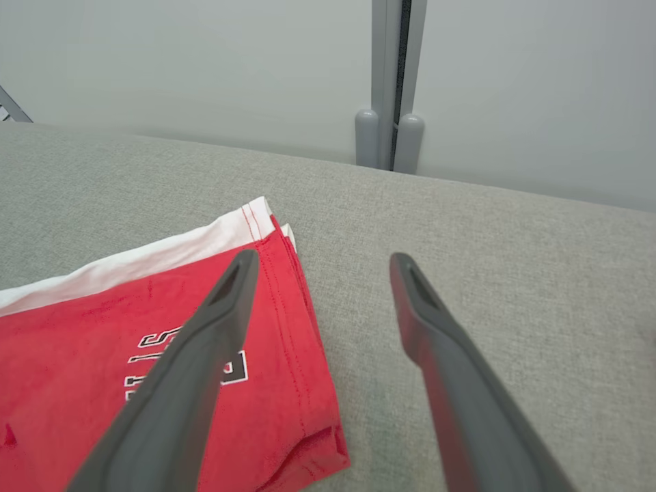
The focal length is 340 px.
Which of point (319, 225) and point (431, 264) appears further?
point (319, 225)

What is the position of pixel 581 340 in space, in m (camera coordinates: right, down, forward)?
(0.143, 0.053, 0.185)

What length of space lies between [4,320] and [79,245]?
78mm

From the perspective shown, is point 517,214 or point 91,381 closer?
point 91,381

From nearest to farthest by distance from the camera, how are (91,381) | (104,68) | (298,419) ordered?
(298,419), (91,381), (104,68)

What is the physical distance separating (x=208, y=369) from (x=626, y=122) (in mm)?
573

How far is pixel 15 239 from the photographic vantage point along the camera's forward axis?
10.53 inches

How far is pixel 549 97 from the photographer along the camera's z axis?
43.0 cm

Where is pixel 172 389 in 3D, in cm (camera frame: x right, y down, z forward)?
(-3.0, 2.8, 6.4)

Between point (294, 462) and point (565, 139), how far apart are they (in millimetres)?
534

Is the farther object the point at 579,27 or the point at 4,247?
the point at 579,27

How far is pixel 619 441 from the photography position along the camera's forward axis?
0.15 m

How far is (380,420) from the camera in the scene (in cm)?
16.7

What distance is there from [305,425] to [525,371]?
119 mm

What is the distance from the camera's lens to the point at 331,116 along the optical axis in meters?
0.55

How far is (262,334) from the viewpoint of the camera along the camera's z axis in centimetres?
18.5

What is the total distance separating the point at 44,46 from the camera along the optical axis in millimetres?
642

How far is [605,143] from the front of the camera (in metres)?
0.45

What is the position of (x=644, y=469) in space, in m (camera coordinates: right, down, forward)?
(0.147, 0.104, 0.147)

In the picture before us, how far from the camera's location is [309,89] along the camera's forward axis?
528 millimetres

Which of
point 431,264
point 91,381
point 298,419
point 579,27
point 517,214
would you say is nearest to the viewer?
point 298,419

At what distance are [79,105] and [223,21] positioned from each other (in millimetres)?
503

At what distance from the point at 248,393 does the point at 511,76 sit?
0.48 meters
